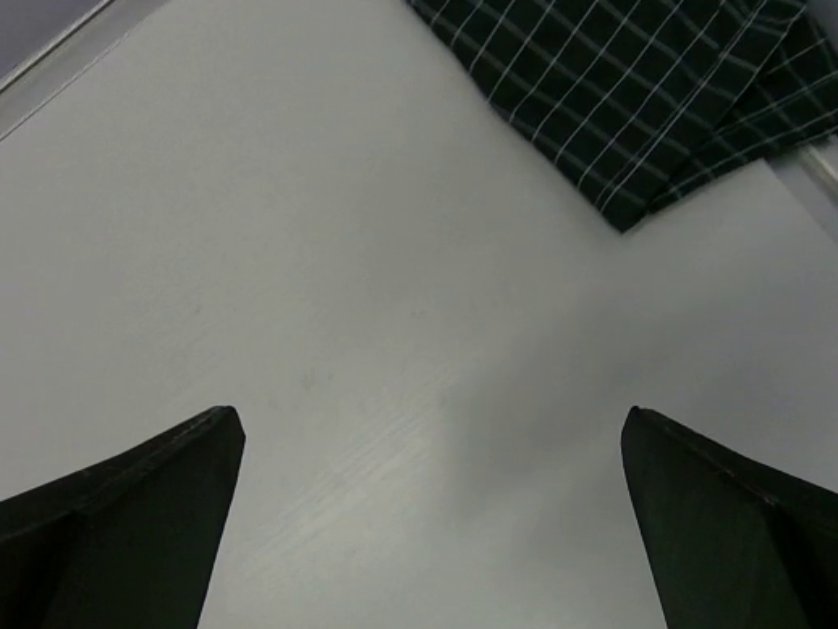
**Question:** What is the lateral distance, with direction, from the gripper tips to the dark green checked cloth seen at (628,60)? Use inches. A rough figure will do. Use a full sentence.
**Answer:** The sideways correction needed to align the end effector with the dark green checked cloth seen at (628,60) is 4 in to the right.

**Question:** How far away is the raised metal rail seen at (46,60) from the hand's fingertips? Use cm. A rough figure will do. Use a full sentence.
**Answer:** Right now, the raised metal rail seen at (46,60) is 39 cm from the gripper tips.

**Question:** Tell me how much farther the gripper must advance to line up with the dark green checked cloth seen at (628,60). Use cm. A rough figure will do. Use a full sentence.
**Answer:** The axial distance from the jaws to the dark green checked cloth seen at (628,60) is 23 cm.

